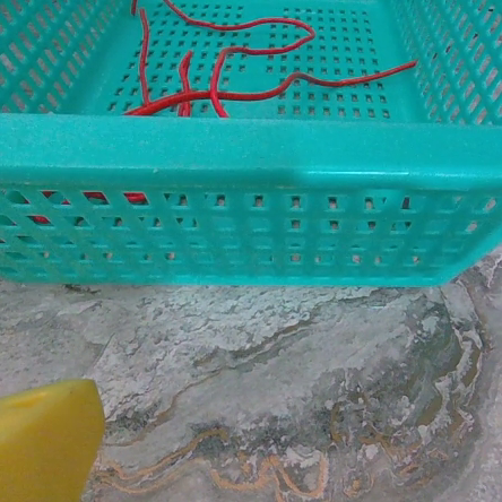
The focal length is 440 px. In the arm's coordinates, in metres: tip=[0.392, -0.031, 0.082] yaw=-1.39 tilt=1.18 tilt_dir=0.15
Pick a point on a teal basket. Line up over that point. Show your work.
Teal basket: pixel (390, 180)
Going straight down, the gripper lands at: (311, 478)
Offset right in the picture ~ 0.012 m
Offset up in the picture ~ 0.026 m
Picture right, in the arm's axes = (cos(yaw), sin(yaw)) = (cos(-1.39), sin(-1.39)) = (0.180, -0.984)
Picture up, in the arm's axes = (-sin(yaw), cos(yaw)) = (0.984, 0.180)
Move = offset right * picture right + offset up * picture up = 0.012 * (0.180, -0.984) + 0.026 * (0.984, 0.180) = (0.028, -0.007) m
Target = tip + move = (0.392, -0.031) + (0.028, -0.007) = (0.420, -0.038) m
Distance to move = sqrt(0.028**2 + (-0.007)**2) = 0.029 m
Already lined up (within 0.02 m)? 0.029 >= 0.02, so no
